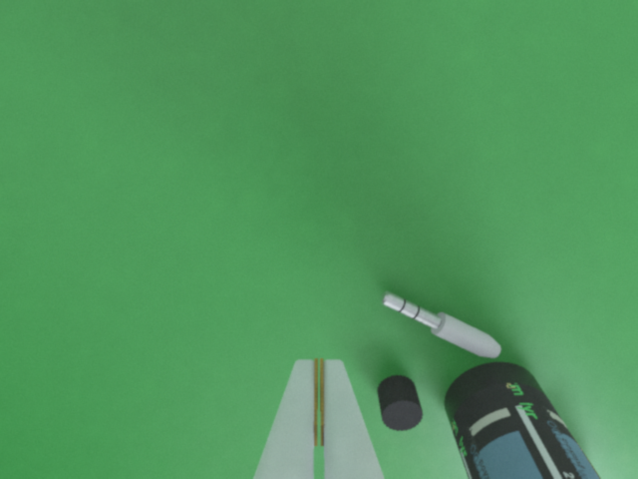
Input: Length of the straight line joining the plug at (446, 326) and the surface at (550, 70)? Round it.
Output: 4 in.
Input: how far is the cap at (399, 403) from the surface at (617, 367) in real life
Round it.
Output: 4 in.
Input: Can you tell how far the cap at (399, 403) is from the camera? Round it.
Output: 8 in.
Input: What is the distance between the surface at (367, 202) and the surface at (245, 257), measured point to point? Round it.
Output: 2 in.
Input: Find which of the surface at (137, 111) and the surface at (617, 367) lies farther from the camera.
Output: The surface at (617, 367).
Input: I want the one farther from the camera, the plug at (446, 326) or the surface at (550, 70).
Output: The plug at (446, 326).
